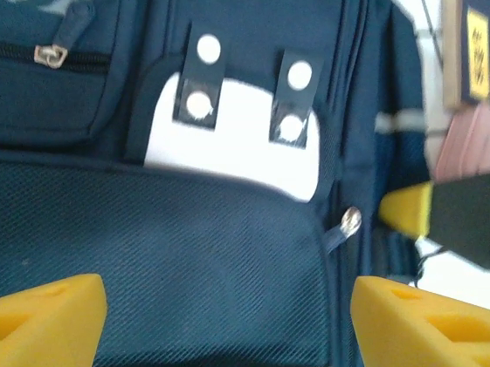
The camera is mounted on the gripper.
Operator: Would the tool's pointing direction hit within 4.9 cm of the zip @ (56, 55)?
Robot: Nope.
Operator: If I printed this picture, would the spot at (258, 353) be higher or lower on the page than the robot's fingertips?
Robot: Lower.
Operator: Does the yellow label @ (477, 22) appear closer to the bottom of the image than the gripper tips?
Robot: Nope.
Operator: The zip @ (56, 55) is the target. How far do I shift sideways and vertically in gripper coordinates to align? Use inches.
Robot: 3.3 in to the left; 1.8 in up.
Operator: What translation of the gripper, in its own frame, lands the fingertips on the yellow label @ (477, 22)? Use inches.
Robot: 9.9 in to the right; 1.9 in up; 12.0 in forward.
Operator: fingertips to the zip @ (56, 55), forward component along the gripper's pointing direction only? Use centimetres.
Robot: 10.6 cm.
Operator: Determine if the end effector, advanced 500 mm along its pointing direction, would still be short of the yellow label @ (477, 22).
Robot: Nope.
